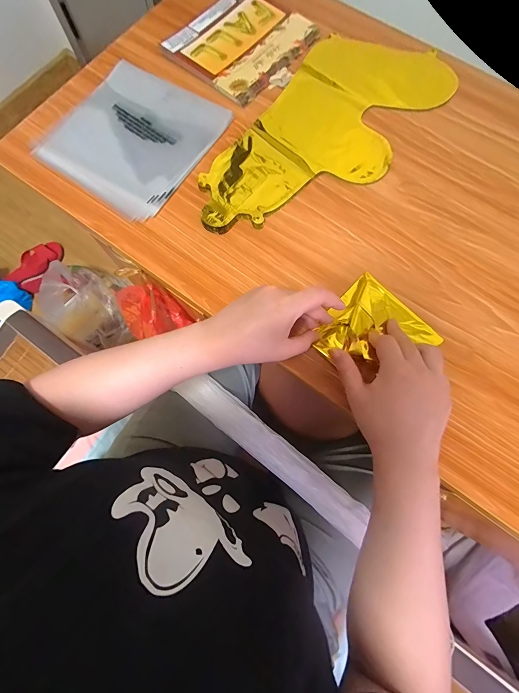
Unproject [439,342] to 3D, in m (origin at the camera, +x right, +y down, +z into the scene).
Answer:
(0.211, -0.005, 0.374)

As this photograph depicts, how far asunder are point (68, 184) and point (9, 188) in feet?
4.017

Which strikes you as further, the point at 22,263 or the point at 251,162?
the point at 22,263

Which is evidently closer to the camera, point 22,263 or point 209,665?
point 209,665

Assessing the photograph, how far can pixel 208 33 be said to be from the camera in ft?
1.606

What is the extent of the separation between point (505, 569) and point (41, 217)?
74.92 inches

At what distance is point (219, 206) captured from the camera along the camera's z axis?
41.4 cm

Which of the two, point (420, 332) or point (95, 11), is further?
point (95, 11)

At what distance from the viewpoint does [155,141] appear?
447mm

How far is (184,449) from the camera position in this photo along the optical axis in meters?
0.489

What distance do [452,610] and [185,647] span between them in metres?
0.819

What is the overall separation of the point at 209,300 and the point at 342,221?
0.670 ft

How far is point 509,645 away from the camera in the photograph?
858 mm

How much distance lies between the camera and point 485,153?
441 millimetres

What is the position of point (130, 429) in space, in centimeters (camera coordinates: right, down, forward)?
(-22.0, 14.1, 54.4)

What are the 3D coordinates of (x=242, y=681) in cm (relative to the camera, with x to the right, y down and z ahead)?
(-1.8, 34.6, 32.9)

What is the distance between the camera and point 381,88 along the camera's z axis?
47.5 centimetres

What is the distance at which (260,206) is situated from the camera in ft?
1.380

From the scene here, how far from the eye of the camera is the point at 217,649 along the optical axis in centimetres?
35.4

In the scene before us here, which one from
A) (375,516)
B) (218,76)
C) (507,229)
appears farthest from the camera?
(218,76)

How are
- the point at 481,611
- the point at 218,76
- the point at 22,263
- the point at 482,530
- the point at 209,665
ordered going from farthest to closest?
the point at 22,263 > the point at 482,530 > the point at 481,611 > the point at 218,76 > the point at 209,665

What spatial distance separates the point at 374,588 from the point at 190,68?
2.312 feet

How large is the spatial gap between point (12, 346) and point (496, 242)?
90.1cm
